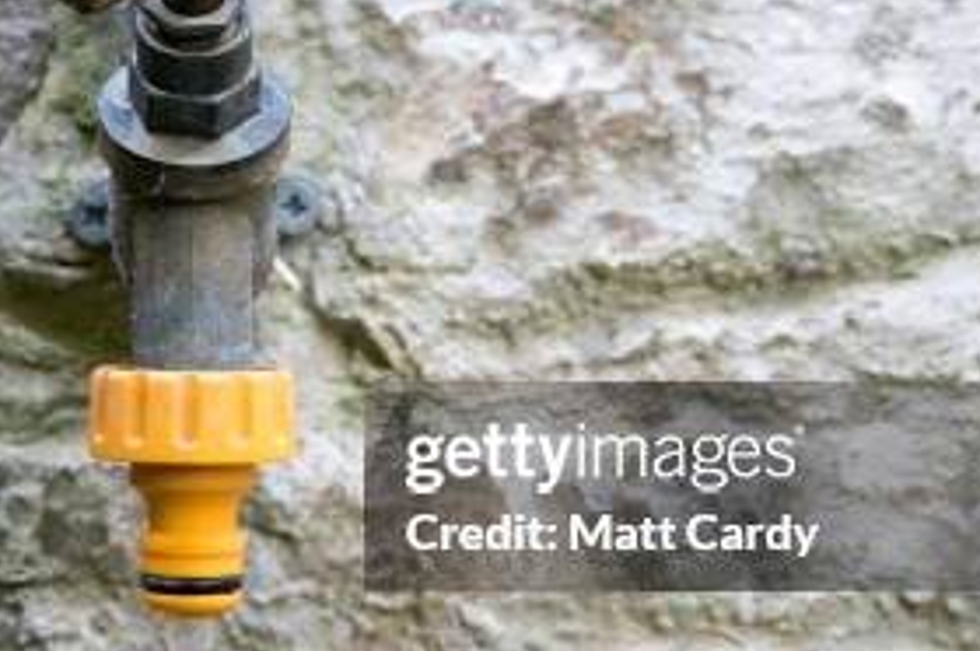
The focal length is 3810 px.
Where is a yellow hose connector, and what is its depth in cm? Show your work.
Position in the image: (190, 470)
Edge pixels: (190, 372), (197, 614)
Apparent size = sqrt((197 - 190)**2 + (614 - 372)**2) = 242 px
Real size ~ 4.2 cm
Distance from the camera = focal length * real size / apparent size = 3810 * 4.2 / 242 = 66.1 cm
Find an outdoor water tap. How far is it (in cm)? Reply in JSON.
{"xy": [194, 225], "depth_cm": 67.5}
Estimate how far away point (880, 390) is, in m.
0.712
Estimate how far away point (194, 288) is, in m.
0.674
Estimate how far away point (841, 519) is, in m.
0.716
